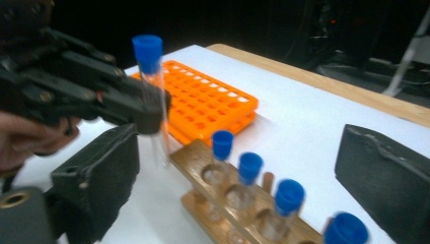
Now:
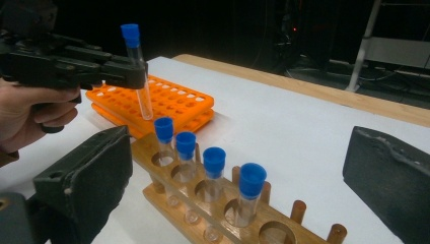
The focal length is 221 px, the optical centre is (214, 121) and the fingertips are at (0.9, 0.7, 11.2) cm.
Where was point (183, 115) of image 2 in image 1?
[225, 116]
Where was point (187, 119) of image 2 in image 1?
[230, 121]
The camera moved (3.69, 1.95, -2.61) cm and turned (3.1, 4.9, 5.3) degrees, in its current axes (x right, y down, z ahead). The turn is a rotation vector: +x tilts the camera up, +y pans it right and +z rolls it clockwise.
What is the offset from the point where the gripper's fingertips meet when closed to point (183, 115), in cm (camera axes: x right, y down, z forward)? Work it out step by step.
Same point in image 1: (225, 116)
Lens distortion: small
With the camera's turn undone = (225, 116) rotated by (-3.1, -4.9, -5.3) degrees = (206, 128)
Shift in x = 206 - 183 = 23 px
Pixels from centre = 206 - 214 = -8 px
Depth = (focal length × move right - pixels from centre × move ahead) / shift = (221 × 3.69 - (-8) × (-2.61)) / 23 = (815.49 - 20.88) / 23 = 794.61 / 23 = 34.5 cm
Right of the camera = (x - centre x) × depth / focal length = (183 - 214) × 34.5 / 221 = -4.8 cm
Down from the camera = (y - centre y) × depth / focal length = (115 - 121) × 34.5 / 221 = -0.9 cm
Offset = (right, down, depth) - fingertips = (-4.8, -0.9, 34.5) - (0.9, 0.7, 11.2) = (-5.7, -1.6, 23.3) cm
Between the fingers? no
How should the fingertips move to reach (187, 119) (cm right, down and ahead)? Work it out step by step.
Same point in image 1: (230, 121)
Lens distortion: small
With the camera's turn undone = (230, 121) rotated by (-3.1, -4.9, -5.3) degrees = (212, 132)
Shift in x = 212 - 187 = 25 px
Pixels from centre = 212 - 214 = -2 px
Depth = (focal length × move right - pixels from centre × move ahead) / shift = (221 × 3.69 - (-2) × (-2.61)) / 25 = (815.49 - 5.22) / 25 = 810.27 / 25 = 32.4 cm
Right of the camera = (x - centre x) × depth / focal length = (187 - 214) × 32.4 / 221 = -4.0 cm
Down from the camera = (y - centre y) × depth / focal length = (119 - 121) × 32.4 / 221 = -0.3 cm
Offset = (right, down, depth) - fingertips = (-4.0, -0.3, 32.4) - (0.9, 0.7, 11.2) = (-4.9, -1.0, 21.2) cm
Between the fingers? no
